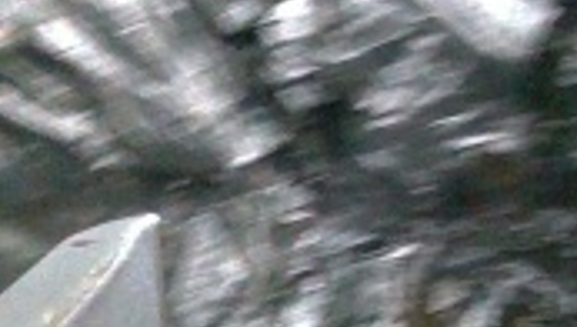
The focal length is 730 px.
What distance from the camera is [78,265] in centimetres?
9.0

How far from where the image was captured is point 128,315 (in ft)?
0.31

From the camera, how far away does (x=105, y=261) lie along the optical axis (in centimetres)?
9.0

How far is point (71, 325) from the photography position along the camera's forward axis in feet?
0.26

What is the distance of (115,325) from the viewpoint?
0.09 meters

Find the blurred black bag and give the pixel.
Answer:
(378, 71)
